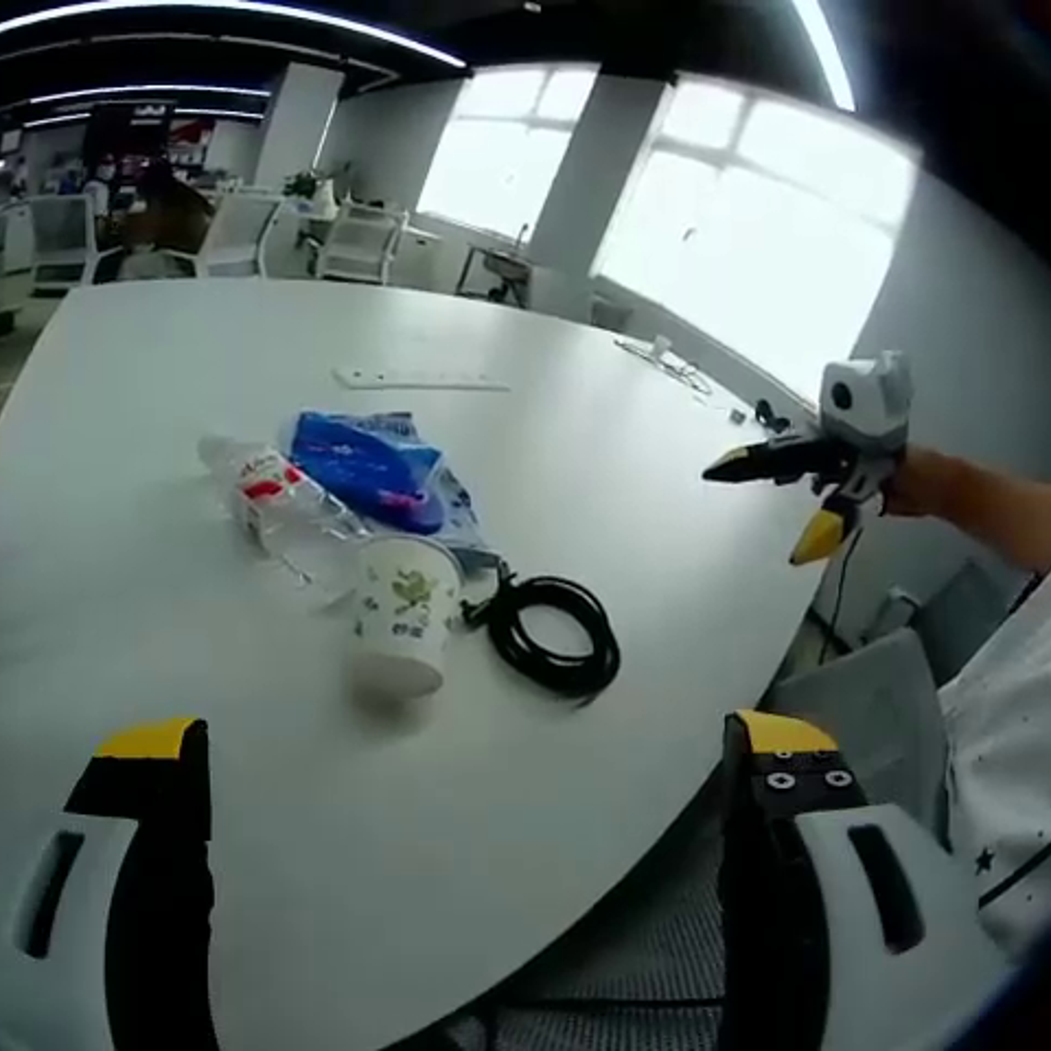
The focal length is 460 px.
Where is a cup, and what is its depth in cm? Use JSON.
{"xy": [406, 581], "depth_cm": 25.8}
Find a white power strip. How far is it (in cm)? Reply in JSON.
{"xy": [362, 377], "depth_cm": 59.3}
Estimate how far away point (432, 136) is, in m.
3.425
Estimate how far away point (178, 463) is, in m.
0.352
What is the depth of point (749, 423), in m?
1.386
